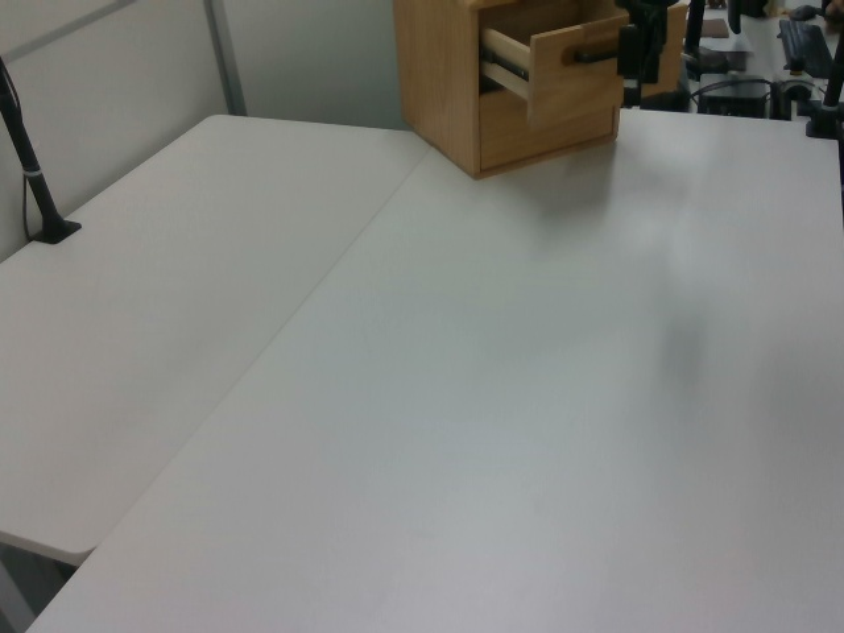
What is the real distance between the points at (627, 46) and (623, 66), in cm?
2.7
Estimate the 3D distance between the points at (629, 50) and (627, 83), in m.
0.048
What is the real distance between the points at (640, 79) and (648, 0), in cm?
9.3
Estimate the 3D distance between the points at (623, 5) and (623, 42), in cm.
5.2
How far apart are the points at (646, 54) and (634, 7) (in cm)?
5.8
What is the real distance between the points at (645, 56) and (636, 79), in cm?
3.0
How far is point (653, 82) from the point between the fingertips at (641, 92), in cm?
4.3
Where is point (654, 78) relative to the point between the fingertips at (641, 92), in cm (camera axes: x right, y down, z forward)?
2.5, -2.7, 2.5
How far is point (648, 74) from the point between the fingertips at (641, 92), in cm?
4.5
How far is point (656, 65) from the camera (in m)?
1.082
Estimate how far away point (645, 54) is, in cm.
99.8
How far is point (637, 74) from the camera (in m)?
0.986
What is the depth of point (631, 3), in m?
0.979
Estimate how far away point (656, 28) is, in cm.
99.8
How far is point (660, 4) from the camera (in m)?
0.972
